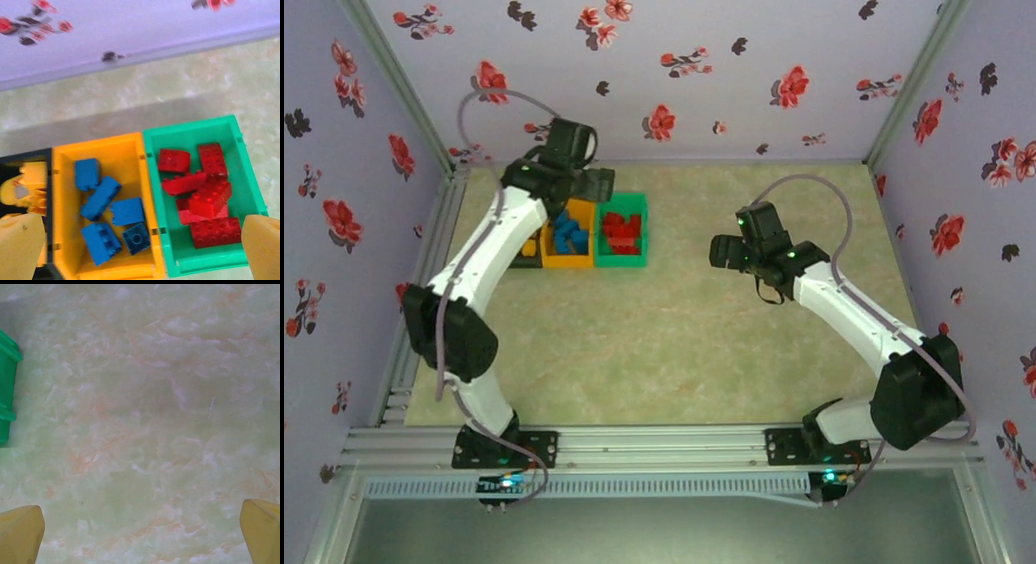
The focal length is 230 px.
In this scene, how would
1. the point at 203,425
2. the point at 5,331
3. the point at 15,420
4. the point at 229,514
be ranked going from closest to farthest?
the point at 229,514, the point at 203,425, the point at 15,420, the point at 5,331

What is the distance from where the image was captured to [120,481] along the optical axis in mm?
257

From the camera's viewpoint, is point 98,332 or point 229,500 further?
point 98,332

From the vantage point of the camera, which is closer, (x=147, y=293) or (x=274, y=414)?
(x=274, y=414)

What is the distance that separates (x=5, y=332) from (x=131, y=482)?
0.983ft

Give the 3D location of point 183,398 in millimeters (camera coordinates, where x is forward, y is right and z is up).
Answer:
(267, 51, 30)

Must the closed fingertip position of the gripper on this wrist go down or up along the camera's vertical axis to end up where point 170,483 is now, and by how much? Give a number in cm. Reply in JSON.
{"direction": "down", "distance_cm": 2.8}

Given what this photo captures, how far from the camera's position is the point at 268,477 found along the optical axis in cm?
23.1

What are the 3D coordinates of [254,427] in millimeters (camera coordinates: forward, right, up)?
(245, 123, -4)

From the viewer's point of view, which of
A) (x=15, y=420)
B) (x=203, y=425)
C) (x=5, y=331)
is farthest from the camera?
(x=5, y=331)

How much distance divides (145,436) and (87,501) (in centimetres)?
9.9

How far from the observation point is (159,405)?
271 mm

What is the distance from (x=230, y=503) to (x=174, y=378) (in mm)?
152

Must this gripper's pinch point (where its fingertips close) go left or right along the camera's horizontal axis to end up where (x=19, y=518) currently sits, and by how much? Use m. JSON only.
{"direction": "left", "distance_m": 0.042}

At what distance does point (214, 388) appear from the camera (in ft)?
0.86

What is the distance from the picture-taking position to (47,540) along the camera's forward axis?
0.26 meters

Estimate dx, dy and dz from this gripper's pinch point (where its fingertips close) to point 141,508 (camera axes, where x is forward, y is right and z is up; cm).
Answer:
(15.2, 0.1, -5.5)

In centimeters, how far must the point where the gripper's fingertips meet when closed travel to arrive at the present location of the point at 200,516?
16.4

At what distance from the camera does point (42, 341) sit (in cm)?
32.7

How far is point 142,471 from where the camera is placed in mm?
255

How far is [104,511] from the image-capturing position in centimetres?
25.2

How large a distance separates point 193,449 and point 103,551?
147mm

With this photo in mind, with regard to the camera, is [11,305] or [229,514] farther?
[11,305]

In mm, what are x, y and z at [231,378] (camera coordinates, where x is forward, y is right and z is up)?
(263, 105, 52)

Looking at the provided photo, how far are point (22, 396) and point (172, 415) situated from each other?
20.7 cm

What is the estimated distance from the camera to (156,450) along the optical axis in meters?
0.26
